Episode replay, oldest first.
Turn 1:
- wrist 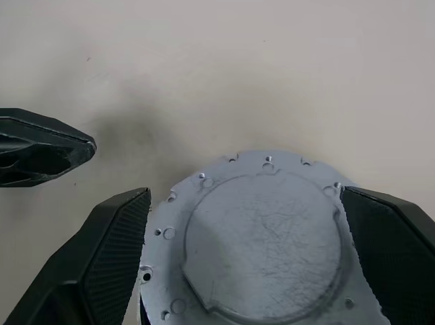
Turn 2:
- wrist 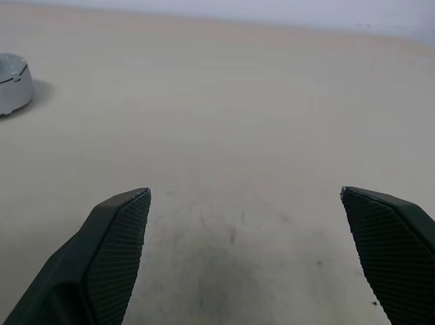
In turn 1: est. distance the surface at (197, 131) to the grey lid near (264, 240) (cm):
10.1
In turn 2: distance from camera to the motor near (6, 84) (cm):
19.8
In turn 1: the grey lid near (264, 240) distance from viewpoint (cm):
9.6
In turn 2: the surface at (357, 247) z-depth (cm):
9.3
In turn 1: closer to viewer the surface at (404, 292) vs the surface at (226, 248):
surface at (404, 292)
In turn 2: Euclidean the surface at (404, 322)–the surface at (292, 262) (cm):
6.4
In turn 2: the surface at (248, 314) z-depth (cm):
11.4
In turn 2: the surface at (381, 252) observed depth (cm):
7.9
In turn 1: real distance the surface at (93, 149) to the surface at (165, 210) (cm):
5.2
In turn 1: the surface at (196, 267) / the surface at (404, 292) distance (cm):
5.9
